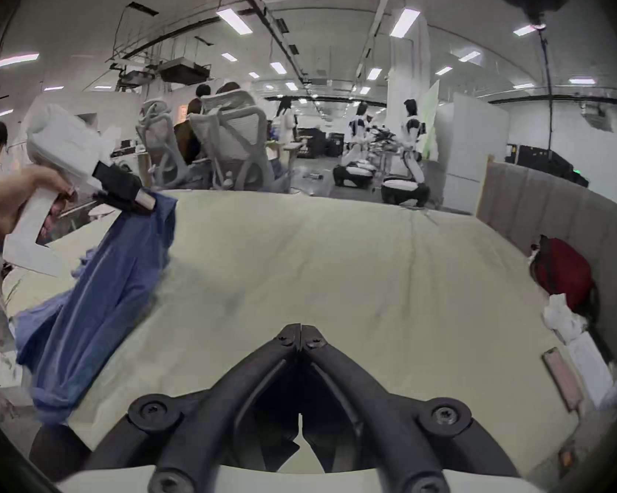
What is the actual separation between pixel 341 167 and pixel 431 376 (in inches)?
143.75

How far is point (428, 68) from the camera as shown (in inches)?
143.51

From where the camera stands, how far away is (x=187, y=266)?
451 mm

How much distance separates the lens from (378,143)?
121.98 inches

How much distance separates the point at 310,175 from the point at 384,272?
13.890ft

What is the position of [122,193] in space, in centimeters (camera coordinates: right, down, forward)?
(-26.2, -7.0, 21.3)

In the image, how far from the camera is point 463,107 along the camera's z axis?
1.940 metres

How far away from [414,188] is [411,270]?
2.518m

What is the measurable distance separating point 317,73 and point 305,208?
795.7 centimetres

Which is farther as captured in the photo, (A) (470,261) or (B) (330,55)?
(B) (330,55)

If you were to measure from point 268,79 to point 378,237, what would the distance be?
8251mm

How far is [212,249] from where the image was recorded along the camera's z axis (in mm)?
532

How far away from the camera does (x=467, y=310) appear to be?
1.171 feet

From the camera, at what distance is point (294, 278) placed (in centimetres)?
44.9

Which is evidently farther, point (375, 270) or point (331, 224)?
point (331, 224)

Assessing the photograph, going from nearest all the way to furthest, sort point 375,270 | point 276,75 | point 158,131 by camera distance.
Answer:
point 375,270, point 158,131, point 276,75

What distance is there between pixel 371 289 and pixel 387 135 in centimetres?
262.0

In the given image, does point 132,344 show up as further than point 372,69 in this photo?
No

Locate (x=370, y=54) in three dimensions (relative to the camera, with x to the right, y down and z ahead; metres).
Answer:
(2.009, -5.978, 4.526)

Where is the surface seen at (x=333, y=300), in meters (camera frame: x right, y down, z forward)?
(0.048, 0.104, 0.393)

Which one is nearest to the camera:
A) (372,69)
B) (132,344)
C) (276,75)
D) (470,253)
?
(132,344)

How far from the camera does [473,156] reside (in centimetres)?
221.0

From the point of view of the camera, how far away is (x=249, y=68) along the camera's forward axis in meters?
5.504
